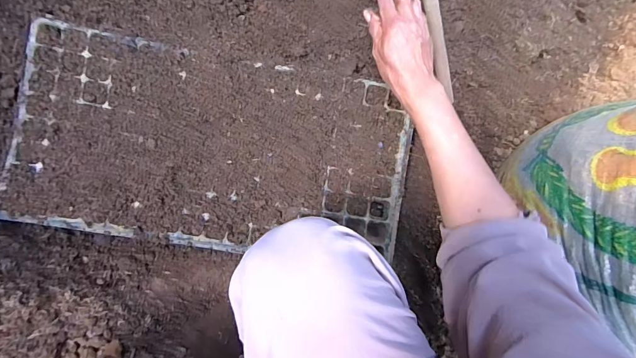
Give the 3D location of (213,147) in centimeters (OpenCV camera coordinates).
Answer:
(-14.8, -4.5, 52.0)

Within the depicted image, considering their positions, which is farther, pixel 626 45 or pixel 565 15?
pixel 626 45

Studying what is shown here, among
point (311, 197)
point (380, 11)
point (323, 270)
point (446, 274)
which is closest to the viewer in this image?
point (323, 270)

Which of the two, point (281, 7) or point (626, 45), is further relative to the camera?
point (626, 45)

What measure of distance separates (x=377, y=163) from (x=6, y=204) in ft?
1.61

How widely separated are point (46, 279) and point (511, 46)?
71.6 cm

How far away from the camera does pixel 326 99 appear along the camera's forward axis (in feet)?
1.68

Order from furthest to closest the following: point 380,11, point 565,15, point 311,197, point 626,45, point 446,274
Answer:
point 626,45, point 565,15, point 311,197, point 380,11, point 446,274

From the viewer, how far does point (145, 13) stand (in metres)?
0.51

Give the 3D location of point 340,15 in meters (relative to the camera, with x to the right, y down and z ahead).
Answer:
(0.034, -0.247, 0.546)

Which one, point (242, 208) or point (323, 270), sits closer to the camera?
point (323, 270)

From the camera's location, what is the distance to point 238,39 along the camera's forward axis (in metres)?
0.51

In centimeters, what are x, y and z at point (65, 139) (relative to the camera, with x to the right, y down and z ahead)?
(-34.2, -5.3, 50.4)

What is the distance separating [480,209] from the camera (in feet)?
1.24

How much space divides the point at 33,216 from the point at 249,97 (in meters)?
0.32

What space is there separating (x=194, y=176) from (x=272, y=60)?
0.644ft

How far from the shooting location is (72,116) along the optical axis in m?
0.51

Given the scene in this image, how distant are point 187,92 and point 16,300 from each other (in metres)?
0.34

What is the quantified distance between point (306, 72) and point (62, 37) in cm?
33.0

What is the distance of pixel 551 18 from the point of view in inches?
21.44

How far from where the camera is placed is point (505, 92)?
21.00 inches

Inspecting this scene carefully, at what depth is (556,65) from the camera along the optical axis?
0.58 meters

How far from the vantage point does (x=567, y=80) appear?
58.8cm
